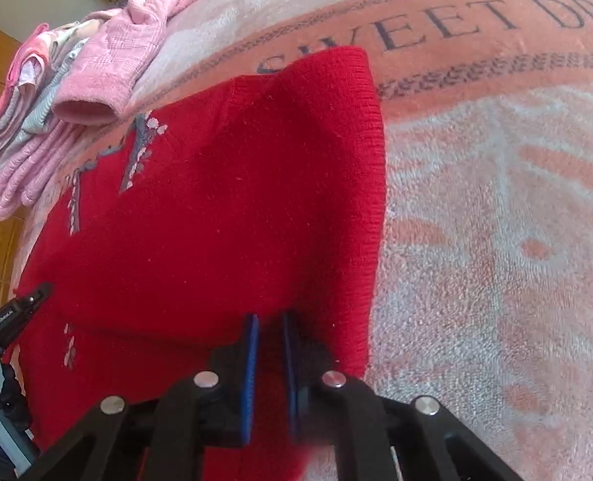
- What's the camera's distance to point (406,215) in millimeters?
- 111 millimeters
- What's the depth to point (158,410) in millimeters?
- 60 millimeters
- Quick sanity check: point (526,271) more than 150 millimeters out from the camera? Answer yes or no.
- No
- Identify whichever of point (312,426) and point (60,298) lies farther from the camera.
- Point (60,298)
